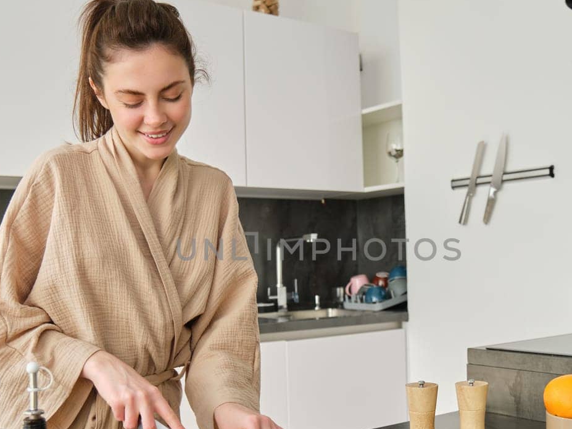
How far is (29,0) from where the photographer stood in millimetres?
2765

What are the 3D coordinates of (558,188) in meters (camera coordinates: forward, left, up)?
(2.66, -0.95, 0.09)

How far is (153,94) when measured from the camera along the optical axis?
4.00ft

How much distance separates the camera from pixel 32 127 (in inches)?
108

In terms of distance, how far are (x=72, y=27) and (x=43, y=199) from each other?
5.88ft

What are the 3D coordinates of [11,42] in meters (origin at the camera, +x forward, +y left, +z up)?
(2.72, 0.94, 0.59)

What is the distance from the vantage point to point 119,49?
4.00 ft

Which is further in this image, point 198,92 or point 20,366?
point 198,92

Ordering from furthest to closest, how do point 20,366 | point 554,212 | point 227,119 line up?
point 227,119 → point 554,212 → point 20,366

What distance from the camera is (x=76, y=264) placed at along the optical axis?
119 cm

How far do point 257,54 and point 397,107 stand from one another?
2.15 ft

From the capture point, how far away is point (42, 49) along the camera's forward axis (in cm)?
278

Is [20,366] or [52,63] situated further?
[52,63]

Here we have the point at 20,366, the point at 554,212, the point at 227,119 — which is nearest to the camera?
the point at 20,366

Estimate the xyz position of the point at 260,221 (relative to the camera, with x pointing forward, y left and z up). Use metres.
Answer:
(3.66, 0.12, -0.03)

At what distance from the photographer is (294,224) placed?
12.4 ft

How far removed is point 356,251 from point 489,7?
1472 mm

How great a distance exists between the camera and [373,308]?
11.3 feet

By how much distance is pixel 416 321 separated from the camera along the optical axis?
3.27m

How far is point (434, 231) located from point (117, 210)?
210cm

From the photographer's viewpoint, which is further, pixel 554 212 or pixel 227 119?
pixel 227 119

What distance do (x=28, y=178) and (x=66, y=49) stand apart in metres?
1.76

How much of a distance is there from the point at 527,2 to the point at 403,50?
650 mm
